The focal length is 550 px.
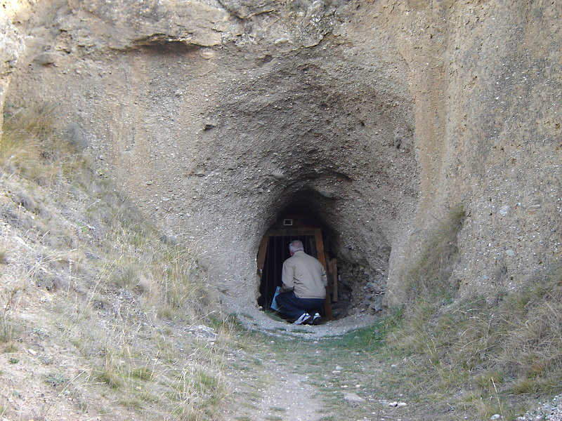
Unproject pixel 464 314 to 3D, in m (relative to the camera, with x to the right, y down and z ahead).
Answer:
(1.30, 0.74, 3.91)

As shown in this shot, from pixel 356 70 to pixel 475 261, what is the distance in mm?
2553

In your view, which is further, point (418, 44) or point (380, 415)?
point (418, 44)

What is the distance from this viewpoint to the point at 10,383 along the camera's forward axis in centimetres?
229

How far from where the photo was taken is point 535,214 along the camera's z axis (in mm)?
3902

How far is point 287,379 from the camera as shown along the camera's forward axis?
3.72m

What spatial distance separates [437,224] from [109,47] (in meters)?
3.83

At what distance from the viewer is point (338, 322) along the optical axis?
639 cm

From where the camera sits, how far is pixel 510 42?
4.55 meters

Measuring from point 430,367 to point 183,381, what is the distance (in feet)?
5.28

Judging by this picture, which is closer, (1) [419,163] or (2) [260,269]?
(1) [419,163]

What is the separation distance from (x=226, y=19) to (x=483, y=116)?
2.86 meters

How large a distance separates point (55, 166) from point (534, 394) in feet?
15.2

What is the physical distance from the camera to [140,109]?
19.4ft

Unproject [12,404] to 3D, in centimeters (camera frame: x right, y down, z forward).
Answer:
(-104, 76, 214)

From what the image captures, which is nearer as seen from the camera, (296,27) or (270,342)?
(270,342)

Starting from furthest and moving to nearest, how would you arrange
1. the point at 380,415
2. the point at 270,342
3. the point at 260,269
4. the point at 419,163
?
the point at 260,269
the point at 419,163
the point at 270,342
the point at 380,415

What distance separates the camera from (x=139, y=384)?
9.04 feet

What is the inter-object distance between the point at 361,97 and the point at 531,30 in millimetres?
1963

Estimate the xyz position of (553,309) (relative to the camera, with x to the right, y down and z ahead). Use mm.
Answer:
(1539, 560, 3105)

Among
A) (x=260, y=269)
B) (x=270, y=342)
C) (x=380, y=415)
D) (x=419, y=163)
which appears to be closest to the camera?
(x=380, y=415)

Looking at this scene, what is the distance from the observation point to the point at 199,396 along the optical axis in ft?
9.23

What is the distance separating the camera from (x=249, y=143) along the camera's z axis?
6301mm
